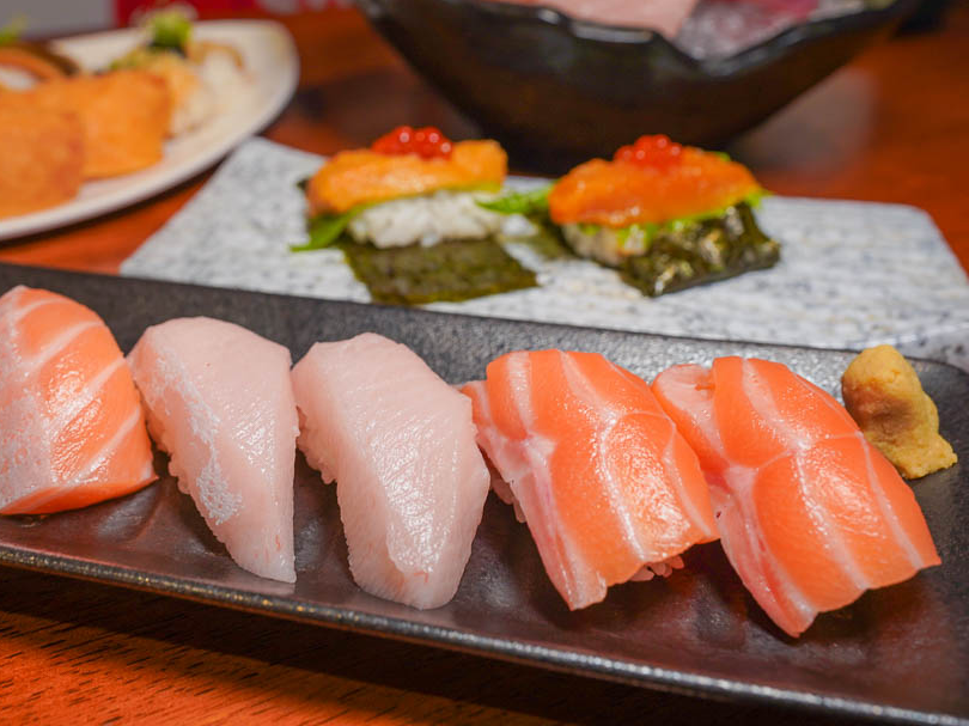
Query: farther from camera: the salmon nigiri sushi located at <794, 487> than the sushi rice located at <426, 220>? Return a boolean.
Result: false
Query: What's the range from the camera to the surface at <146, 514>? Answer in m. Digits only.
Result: 0.279
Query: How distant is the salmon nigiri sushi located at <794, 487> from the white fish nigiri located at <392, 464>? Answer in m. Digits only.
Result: 0.083
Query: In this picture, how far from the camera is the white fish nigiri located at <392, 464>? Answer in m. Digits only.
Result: 0.263
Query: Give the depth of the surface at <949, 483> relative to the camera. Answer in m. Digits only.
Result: 0.274
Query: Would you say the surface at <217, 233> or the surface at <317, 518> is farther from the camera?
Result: surface at <217, 233>
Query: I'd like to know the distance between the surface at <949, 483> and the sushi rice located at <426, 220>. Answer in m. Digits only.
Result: 0.176
